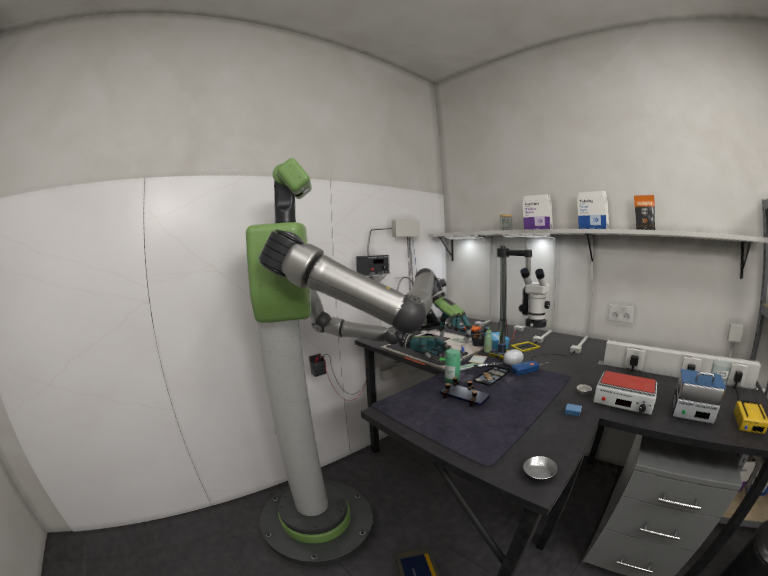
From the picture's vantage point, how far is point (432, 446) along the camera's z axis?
0.683 m

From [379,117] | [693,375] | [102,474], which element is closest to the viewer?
[693,375]

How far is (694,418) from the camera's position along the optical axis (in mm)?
483

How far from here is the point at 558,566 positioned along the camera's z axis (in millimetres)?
698

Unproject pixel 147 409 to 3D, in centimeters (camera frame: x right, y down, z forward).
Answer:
(-101.8, 52.3, 94.3)

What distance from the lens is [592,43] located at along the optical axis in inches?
38.98

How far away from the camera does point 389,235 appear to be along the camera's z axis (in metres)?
1.737

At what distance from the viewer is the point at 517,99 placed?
1457 millimetres

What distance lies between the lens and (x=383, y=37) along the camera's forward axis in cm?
132.6

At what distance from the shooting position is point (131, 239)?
0.887 meters

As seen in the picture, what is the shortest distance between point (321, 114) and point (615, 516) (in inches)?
85.78

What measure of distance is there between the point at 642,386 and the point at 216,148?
1825 millimetres

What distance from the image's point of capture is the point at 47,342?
0.640 metres

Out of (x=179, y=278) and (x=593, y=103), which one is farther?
(x=593, y=103)

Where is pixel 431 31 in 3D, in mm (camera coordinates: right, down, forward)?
(269, -1453, 1260)

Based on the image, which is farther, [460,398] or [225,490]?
[225,490]

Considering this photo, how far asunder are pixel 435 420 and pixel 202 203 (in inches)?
47.09

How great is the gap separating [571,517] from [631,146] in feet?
6.005

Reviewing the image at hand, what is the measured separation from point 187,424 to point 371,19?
220.1 cm

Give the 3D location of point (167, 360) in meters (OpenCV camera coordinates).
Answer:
(-0.907, 0.304, 1.013)

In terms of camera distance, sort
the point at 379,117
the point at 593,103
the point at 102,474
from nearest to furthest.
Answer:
the point at 102,474, the point at 593,103, the point at 379,117

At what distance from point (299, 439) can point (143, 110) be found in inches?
58.40

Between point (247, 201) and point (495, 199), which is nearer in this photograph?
point (247, 201)
